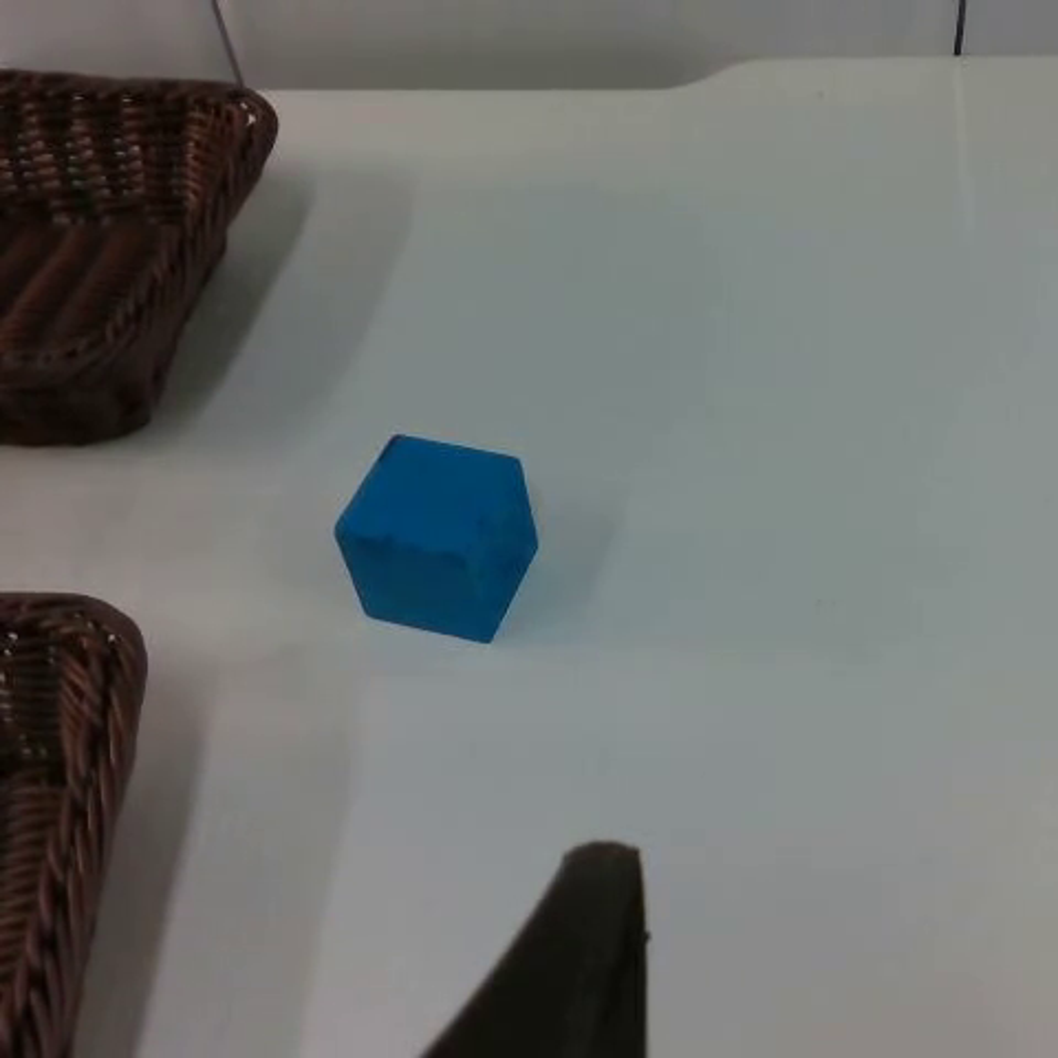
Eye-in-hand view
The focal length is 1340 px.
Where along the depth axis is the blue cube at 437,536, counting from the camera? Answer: 17.7 in
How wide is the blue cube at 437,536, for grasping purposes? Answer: 2.8 in
